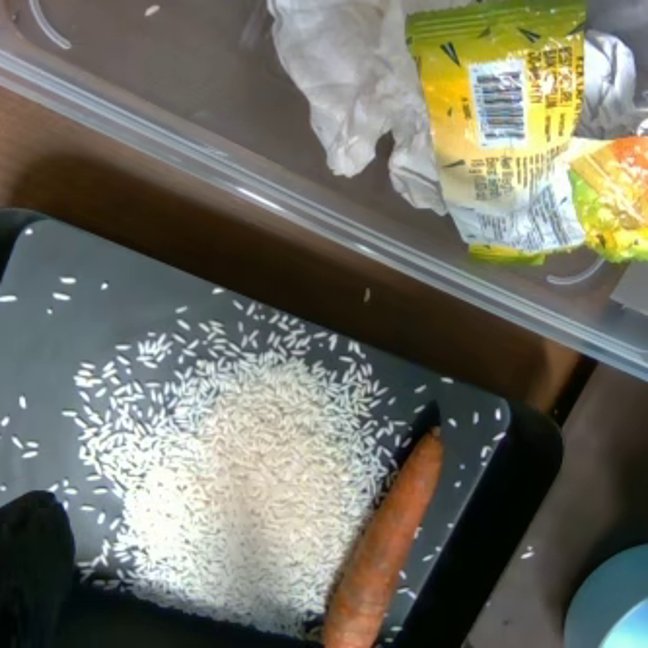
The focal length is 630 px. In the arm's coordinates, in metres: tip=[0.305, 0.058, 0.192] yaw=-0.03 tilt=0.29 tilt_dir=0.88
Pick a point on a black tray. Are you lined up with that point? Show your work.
Black tray: pixel (16, 248)
Where the gripper would land: (274, 273)
Offset right in the image ≈ -0.108 m
Offset up in the image ≈ 0.014 m
Image right, in the arm's axes = (cos(yaw), sin(yaw)) = (cos(-0.03), sin(-0.03)) = (1.000, -0.030)
Image up, in the arm's axes = (-sin(yaw), cos(yaw)) = (0.030, 1.000)
Move = offset right * image right + offset up * image up = -0.108 * (1.000, -0.030) + 0.014 * (0.030, 1.000) = (-0.108, 0.017) m
Goal = tip + move = (0.305, 0.058) + (-0.108, 0.017) = (0.197, 0.075) m
Length of the move = sqrt((-0.108)^2 + 0.017^2) = 0.109 m
Lined up (within 0.02 m)? 0.109 >= 0.02, so no
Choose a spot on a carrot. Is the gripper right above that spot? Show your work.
Carrot: pixel (372, 573)
Where the gripper would land: (274, 273)
Offset right in the image ≈ 0.044 m
Offset up in the image ≈ -0.148 m
Image right, in the arm's axes = (cos(yaw), sin(yaw)) = (cos(-0.03), sin(-0.03)) = (1.000, -0.030)
Image up, in the arm's axes = (-sin(yaw), cos(yaw)) = (0.030, 1.000)
Move = offset right * image right + offset up * image up = 0.044 * (1.000, -0.030) + (-0.148) * (0.030, 1.000) = (0.040, -0.149) m
Goal = tip + move = (0.305, 0.058) + (0.040, -0.149) = (0.345, -0.091) m
Length of the move = sqrt(0.040^2 + (-0.149)^2) = 0.154 m
Lined up (within 0.02 m)? 0.154 >= 0.02, so no
